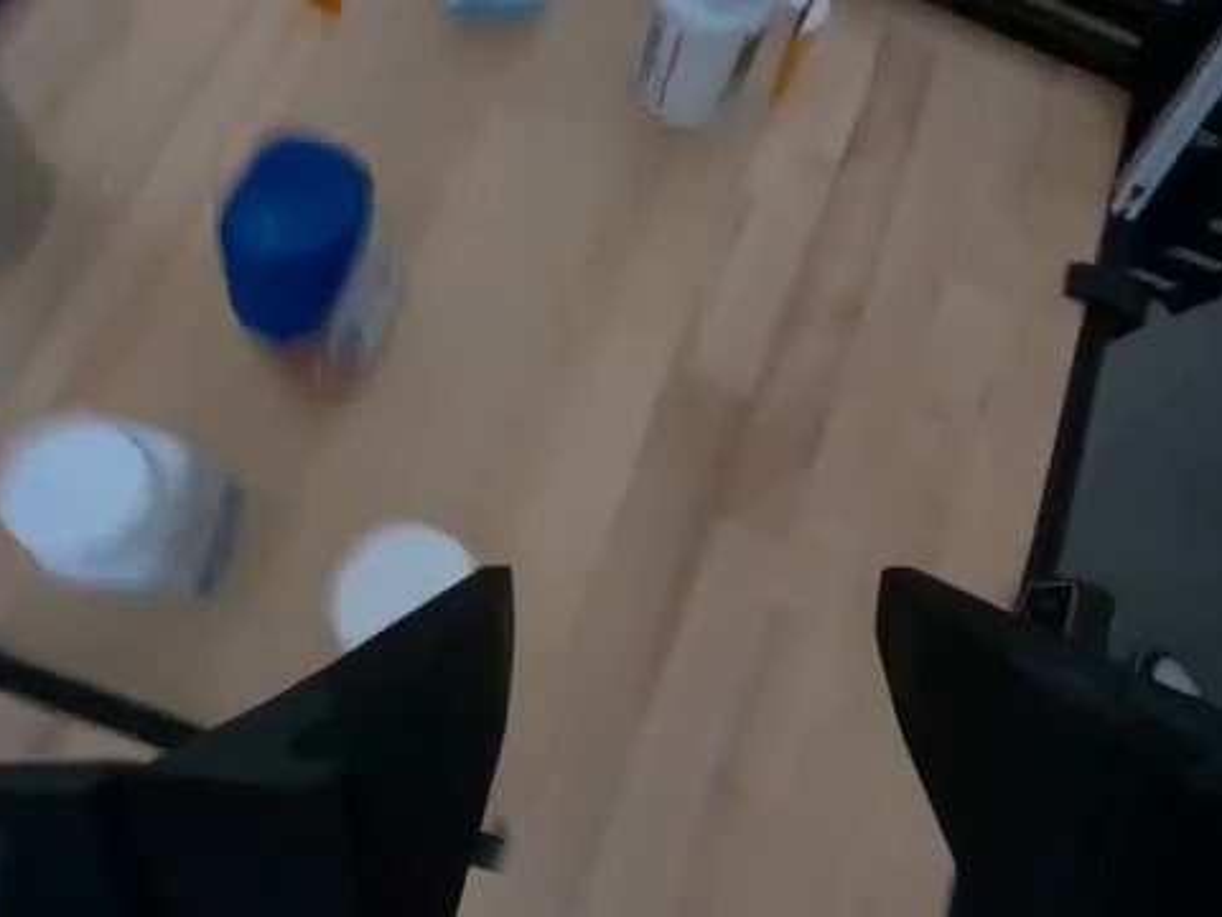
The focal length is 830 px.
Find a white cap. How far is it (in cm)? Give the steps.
Position in the image: (408, 561)
Endpoints: (332, 610), (447, 536)
Apparent span = √((447 − 332)² + (610 − 536)²) = 137 px
Actual span ≈ 4.0 cm
Distance from the camera = focal length × actual span ÷ apparent span = 830 × 4.0 ÷ 137 = 24.2 cm
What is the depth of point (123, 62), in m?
0.50
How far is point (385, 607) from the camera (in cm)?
24.7
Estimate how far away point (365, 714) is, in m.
0.07
